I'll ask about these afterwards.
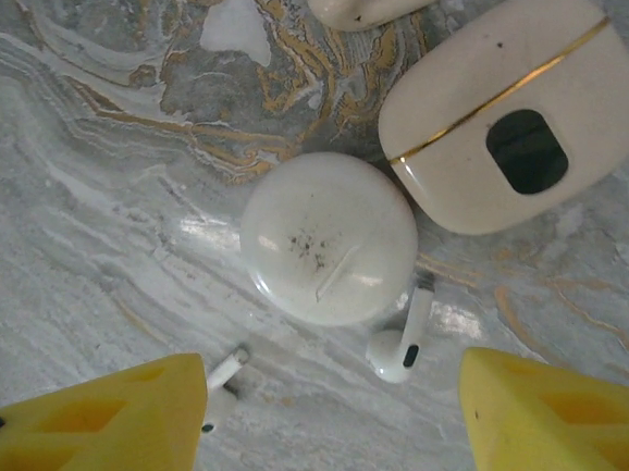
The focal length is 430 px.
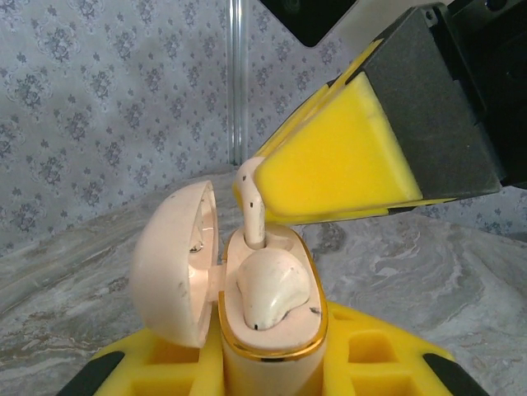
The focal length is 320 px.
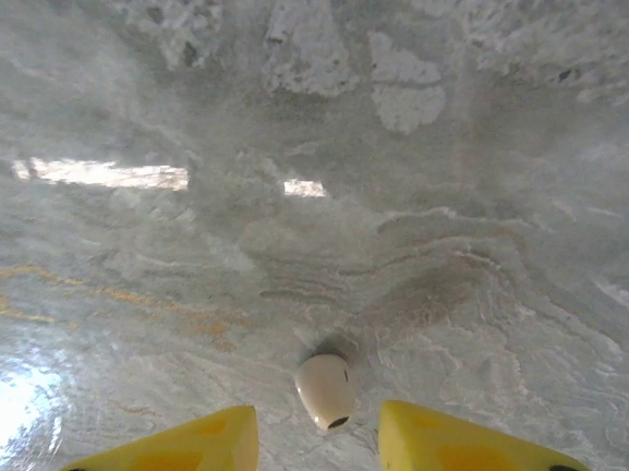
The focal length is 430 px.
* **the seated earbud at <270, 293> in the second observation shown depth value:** 60 millimeters.
